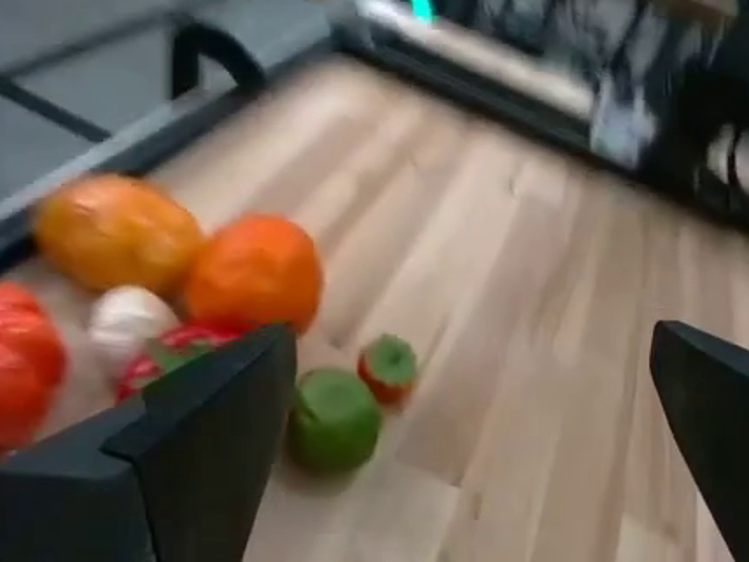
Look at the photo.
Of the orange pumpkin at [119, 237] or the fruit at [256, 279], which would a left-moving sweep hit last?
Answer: the orange pumpkin
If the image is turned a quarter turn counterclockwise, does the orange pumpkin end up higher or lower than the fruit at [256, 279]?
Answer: lower
